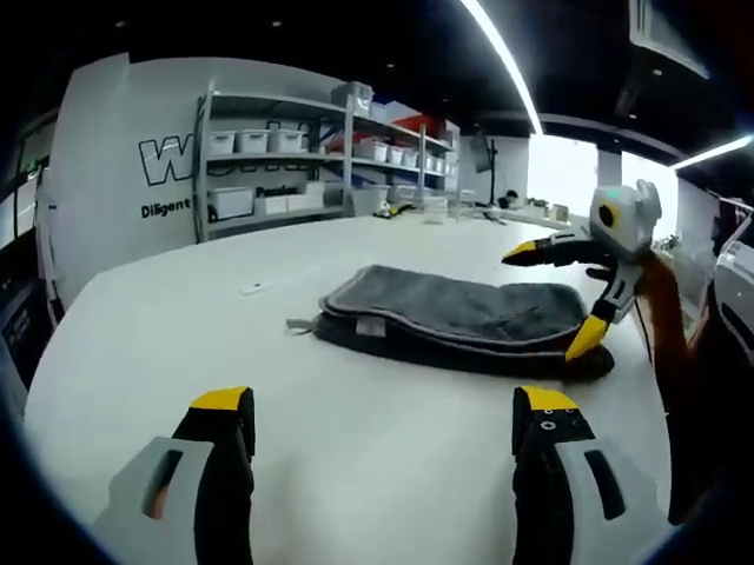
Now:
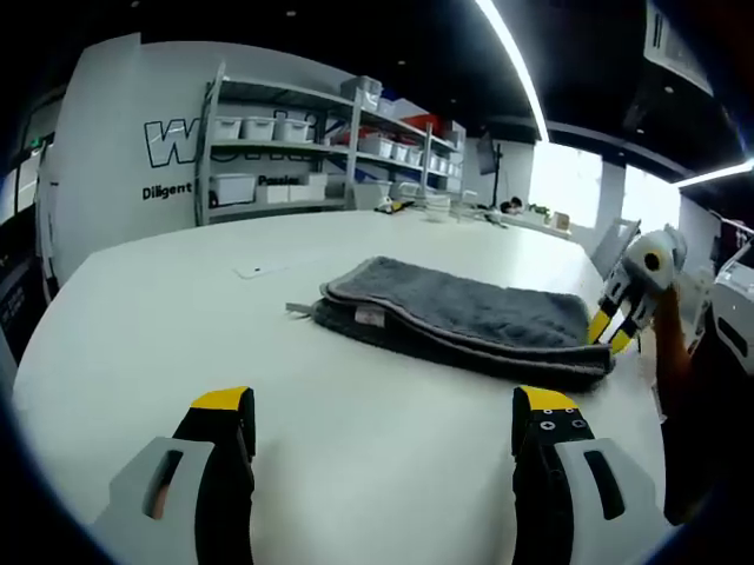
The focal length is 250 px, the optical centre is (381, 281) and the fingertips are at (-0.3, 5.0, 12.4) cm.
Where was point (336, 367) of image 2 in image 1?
[337, 380]
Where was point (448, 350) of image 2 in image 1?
[450, 352]
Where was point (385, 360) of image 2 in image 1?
[388, 369]
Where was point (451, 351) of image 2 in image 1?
[453, 353]
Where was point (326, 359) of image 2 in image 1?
[328, 372]
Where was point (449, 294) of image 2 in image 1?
[446, 297]
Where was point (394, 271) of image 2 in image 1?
[390, 279]
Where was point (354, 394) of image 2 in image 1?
[355, 405]
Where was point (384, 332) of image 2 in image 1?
[386, 342]
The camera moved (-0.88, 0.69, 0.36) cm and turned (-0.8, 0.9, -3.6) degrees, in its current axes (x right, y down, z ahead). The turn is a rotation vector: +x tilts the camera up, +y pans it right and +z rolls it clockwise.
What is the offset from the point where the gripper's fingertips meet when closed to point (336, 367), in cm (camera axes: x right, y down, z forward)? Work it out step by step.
Match in image 1: (337, 380)
Lens distortion: small
Without the rotation = (337, 380) rotated by (0.8, -0.9, 3.6) degrees = (327, 373)
Parallax in x = 327 - 336 = -9 px, too small to triangulate
Estimated depth ~ 19.9 cm
Right of the camera ~ -3.8 cm
Down from the camera ~ 7.3 cm
From the fingertips = (right, down, depth) - fingertips = (-3.8, 7.3, 19.9) - (-0.3, 5.0, 12.4) = (-3.5, 2.3, 7.5) cm
Is that point where the fingertips would close? no
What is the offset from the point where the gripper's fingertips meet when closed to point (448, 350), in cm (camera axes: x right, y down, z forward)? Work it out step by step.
Match in image 1: (450, 352)
Lens distortion: small
Without the rotation = (450, 352) rotated by (0.8, -0.9, 3.6) degrees = (441, 352)
Parallax in x = 441 - 448 = -7 px, too small to triangulate
Estimated depth ~ 21.6 cm
Right of the camera ~ 6.1 cm
Down from the camera ~ 6.3 cm
From the fingertips = (right, down, depth) - fingertips = (6.1, 6.3, 21.6) - (-0.3, 5.0, 12.4) = (6.4, 1.3, 9.2) cm
Is that point where the fingertips would close? no
